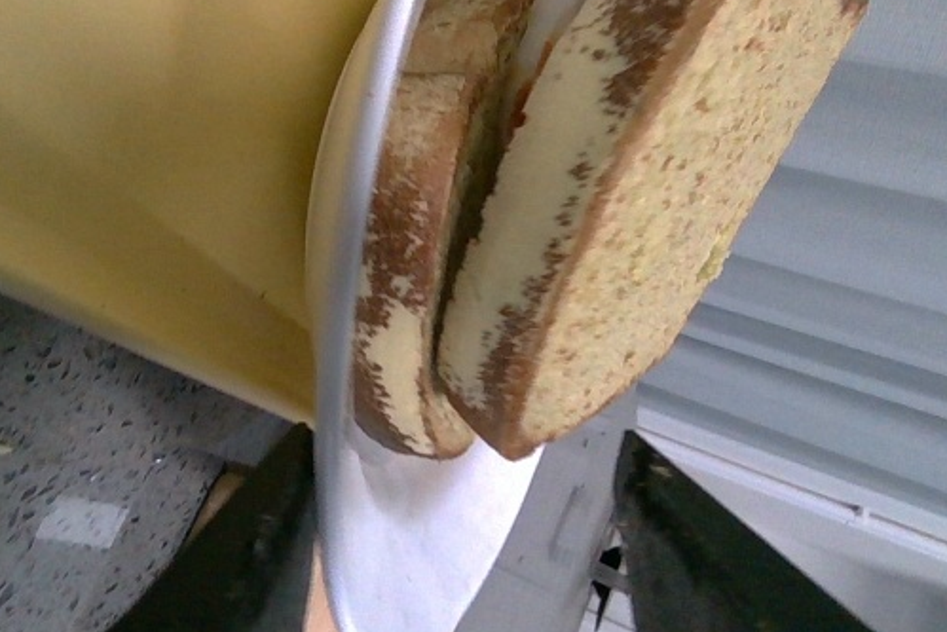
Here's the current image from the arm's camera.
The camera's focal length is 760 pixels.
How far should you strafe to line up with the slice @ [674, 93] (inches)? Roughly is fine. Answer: Right: 1 inch
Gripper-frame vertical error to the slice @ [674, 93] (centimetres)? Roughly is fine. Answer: Up: 4 centimetres
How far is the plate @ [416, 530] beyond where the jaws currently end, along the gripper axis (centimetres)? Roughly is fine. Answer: Roughly 5 centimetres
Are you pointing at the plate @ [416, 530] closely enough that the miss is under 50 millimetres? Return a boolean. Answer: False
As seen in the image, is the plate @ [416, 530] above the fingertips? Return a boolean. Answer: False
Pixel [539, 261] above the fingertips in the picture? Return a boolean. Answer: True
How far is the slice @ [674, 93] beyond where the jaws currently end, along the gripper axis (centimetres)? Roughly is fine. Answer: Roughly 2 centimetres
